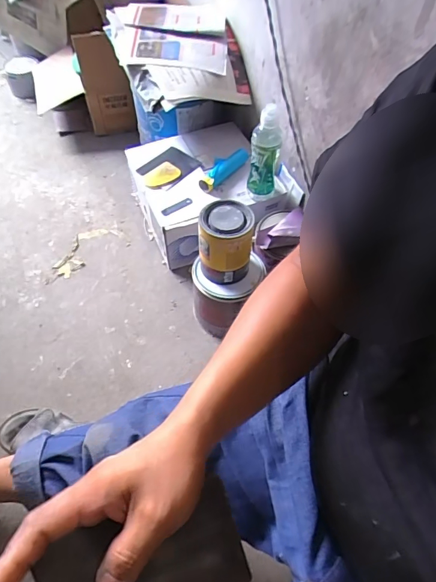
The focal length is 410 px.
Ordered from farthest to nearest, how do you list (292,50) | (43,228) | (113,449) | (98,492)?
(43,228)
(292,50)
(113,449)
(98,492)

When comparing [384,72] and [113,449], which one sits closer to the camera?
[113,449]

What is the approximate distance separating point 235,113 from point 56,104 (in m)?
0.677

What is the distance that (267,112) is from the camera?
2.738 ft

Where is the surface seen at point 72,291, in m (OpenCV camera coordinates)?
(-0.383, 0.002, 1.068)

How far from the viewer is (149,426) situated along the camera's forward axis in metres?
0.578

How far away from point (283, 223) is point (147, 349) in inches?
17.00

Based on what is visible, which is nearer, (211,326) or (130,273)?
(211,326)

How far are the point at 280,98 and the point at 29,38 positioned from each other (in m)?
1.194

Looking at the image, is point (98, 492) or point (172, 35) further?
point (172, 35)

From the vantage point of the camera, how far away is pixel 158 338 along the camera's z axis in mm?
982

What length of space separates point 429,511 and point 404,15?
0.661 m

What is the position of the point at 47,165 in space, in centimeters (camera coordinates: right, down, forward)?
(-56.8, -41.8, 135.5)

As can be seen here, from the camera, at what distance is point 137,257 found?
3.684 ft

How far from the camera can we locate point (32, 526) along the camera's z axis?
0.242 meters

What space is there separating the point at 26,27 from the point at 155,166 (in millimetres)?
1008

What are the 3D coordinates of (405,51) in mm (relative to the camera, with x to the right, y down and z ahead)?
(290, -371, 629)

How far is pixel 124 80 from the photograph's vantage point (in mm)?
1189

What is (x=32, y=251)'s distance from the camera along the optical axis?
3.709 ft

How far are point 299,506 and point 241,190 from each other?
781 millimetres

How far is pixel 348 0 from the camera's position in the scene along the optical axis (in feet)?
2.260

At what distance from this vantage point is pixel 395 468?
0.891 feet

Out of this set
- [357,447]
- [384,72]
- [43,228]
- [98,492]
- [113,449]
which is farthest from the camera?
[43,228]
